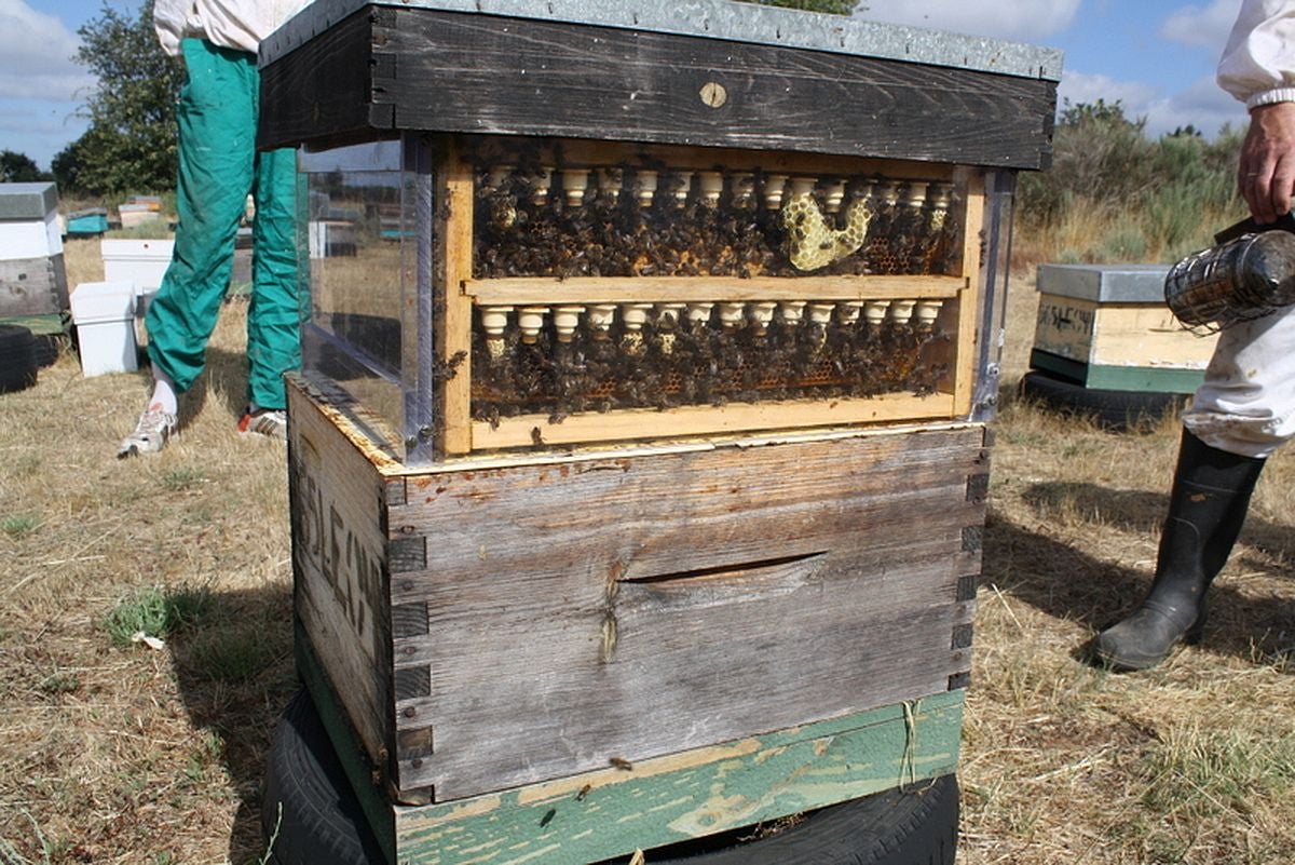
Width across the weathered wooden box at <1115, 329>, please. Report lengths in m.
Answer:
0.428
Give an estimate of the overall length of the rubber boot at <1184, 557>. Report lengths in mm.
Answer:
365
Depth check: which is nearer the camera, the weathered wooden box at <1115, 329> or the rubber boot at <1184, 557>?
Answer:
rubber boot
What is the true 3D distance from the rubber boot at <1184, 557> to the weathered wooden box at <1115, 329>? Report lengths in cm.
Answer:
145.1
